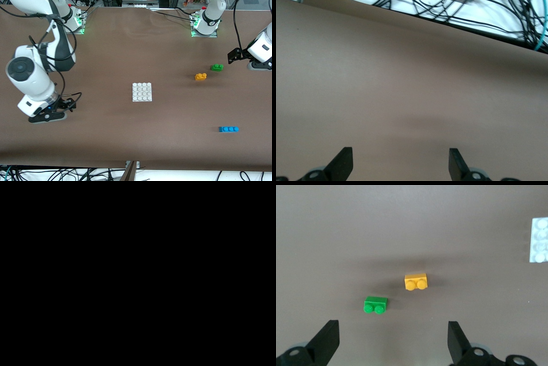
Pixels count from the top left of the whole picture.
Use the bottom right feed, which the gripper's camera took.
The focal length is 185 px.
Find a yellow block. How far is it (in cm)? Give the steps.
Location: (415, 282)
Edges: (404, 283), (427, 280)
Size in pixels = sqrt((427 - 404)^2 + (283 - 280)^2) = 23 px
Actual size: about 6.4 cm
Distance = focal length * actual size / size in pixels = 185 * 6.4 / 23 = 51.5 cm
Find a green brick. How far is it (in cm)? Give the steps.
Location: (375, 304)
Edges: (364, 304), (386, 305)
Size in pixels = sqrt((386 - 364)^2 + (305 - 304)^2) = 22 px
Actual size: about 6.4 cm
Distance = focal length * actual size / size in pixels = 185 * 6.4 / 22 = 53.8 cm
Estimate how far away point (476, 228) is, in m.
0.514
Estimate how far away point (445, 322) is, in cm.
58.8
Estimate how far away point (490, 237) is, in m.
0.519
